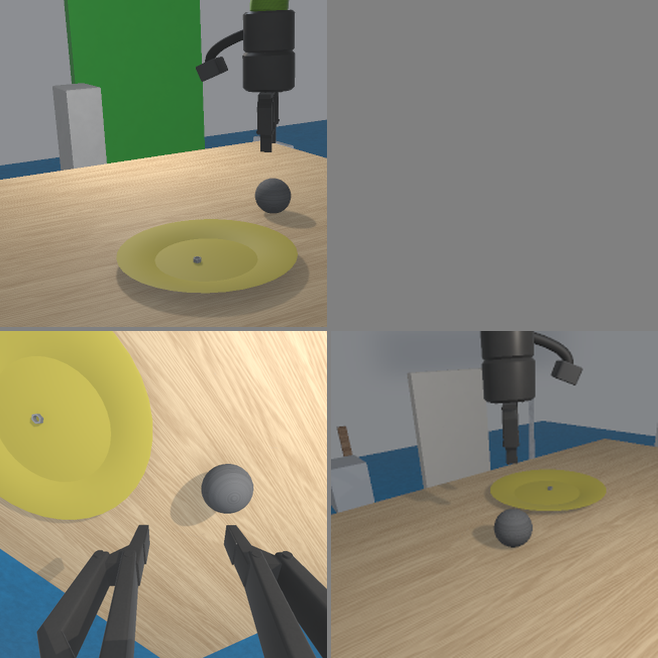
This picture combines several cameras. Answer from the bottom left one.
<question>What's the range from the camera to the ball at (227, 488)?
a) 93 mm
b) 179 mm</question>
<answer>b) 179 mm</answer>
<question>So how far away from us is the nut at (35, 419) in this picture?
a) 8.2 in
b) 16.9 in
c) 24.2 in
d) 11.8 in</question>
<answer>a) 8.2 in</answer>
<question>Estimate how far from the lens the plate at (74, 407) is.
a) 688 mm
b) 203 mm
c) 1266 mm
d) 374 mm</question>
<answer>b) 203 mm</answer>
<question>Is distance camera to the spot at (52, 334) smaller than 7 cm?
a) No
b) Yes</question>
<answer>a) No</answer>
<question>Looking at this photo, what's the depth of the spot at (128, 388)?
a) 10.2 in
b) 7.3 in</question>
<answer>b) 7.3 in</answer>
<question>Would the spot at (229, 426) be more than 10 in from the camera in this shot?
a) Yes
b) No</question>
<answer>b) No</answer>
